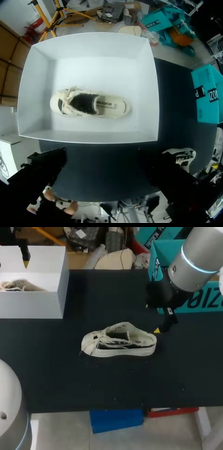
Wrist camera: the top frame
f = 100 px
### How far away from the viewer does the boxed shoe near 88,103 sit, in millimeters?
266 mm

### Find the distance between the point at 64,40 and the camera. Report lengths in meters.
0.220 m

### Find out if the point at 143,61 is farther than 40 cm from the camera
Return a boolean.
false

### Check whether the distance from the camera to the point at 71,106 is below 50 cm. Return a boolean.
true

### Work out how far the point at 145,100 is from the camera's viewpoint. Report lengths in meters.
0.295 m

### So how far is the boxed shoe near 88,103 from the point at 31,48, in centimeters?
27.7 cm

